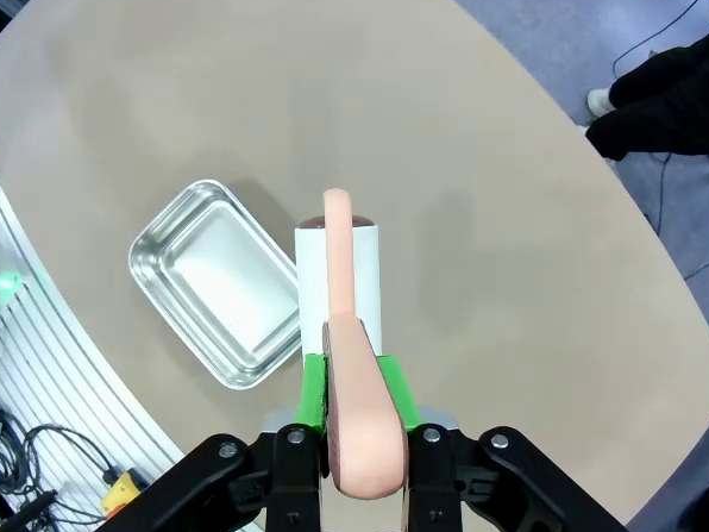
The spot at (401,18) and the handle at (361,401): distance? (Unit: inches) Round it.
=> 19
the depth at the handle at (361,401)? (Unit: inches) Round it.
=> 4
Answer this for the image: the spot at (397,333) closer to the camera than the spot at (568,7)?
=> yes
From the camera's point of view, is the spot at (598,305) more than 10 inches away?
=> yes
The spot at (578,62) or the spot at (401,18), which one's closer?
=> spot at (401,18)
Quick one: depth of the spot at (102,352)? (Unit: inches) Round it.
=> 17
